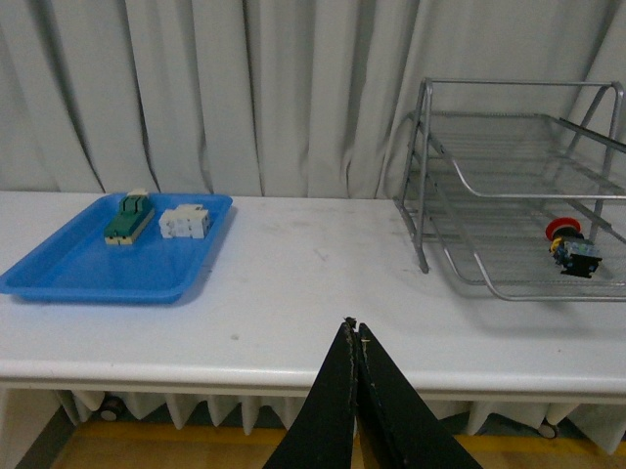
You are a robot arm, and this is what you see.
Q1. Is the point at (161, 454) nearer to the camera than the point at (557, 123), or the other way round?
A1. the point at (557, 123)

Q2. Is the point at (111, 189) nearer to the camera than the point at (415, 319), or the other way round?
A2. the point at (415, 319)

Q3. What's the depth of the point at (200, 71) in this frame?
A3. approximately 26.8 inches

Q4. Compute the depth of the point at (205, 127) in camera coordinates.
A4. approximately 29.0 inches

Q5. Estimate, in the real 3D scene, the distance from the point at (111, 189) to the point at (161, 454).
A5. approximately 31.5 inches

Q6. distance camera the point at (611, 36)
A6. approximately 24.3 inches

